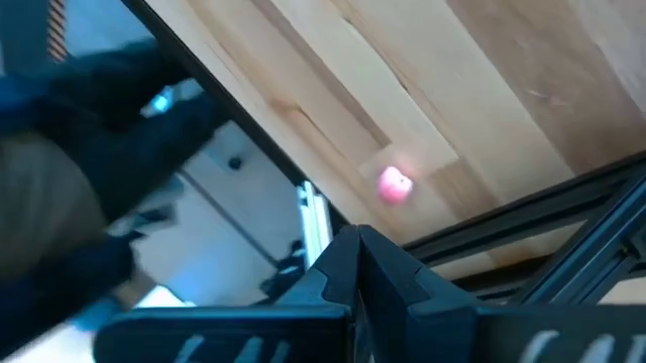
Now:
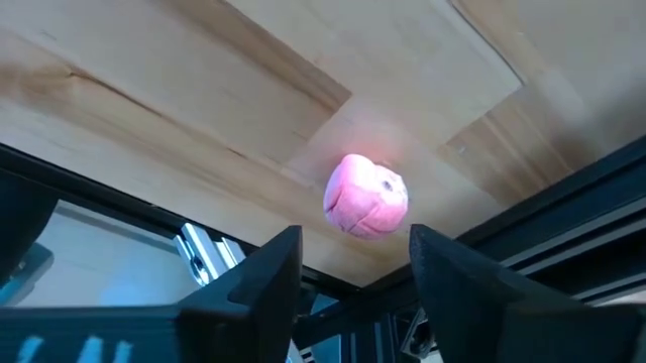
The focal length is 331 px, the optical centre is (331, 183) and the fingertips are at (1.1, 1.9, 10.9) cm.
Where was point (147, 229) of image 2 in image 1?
[289, 178]
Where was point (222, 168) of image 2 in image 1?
[335, 160]
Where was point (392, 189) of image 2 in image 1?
[401, 185]
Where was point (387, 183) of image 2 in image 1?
[402, 179]
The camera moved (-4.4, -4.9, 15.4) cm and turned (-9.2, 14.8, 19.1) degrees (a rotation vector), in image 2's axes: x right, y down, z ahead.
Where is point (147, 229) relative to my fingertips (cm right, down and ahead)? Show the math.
Same point in image 1: (289, 178)
Lens distortion: small
Corrected for the turn = (289, 178) rotated by (9.2, -14.8, -19.1) degrees = (189, 153)
Shift in y = 153 − 229 = -76 px
Pixels from centre = 153 − 183 = -30 px
Depth = (focal length × move down − pixels from centre × move ahead) / shift = (331 × (-4.9) − (-30) × 15.4) / (-76) = (-1621.9 − (-462)) / (-76) = -1159.9 / (-76) = 15.3 cm
Right of the camera = (x − centre x) × depth / focal length = (147 − 331) × 15.3 / 331 = -8.5 cm
Down from the camera = (y − centre y) × depth / focal length = (229 − 183) × 15.3 / 331 = 2.1 cm
Offset = (right, down, depth) − fingertips = (-8.5, 2.1, 15.3) − (1.1, 1.9, 10.9) = (-9.6, 0.2, 4.4) cm
Is that point where the fingertips would close? no
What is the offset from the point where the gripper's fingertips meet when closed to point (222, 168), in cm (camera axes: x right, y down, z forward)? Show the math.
Same point in image 1: (335, 160)
Lens distortion: small
Corrected for the turn = (335, 160) rotated by (9.2, -14.8, -19.1) degrees = (231, 119)
Shift in y = 119 − 168 = -49 px
Pixels from centre = 119 − 183 = -64 px
Depth = (focal length × move down − pixels from centre × move ahead) / shift = (331 × (-4.9) − (-64) × 15.4) / (-49) = (-1621.9 − (-985.6)) / (-49) = -636.3 / (-49) = 13.0 cm
Right of the camera = (x − centre x) × depth / focal length = (222 − 331) × 13.0 / 331 = -4.3 cm
Down from the camera = (y − centre y) × depth / focal length = (168 − 183) × 13.0 / 331 = -0.6 cm
Offset = (right, down, depth) − fingertips = (-4.3, -0.6, 13.0) − (1.1, 1.9, 10.9) = (-5.4, -2.5, 2.1) cm
Is that point where the fingertips would close? no
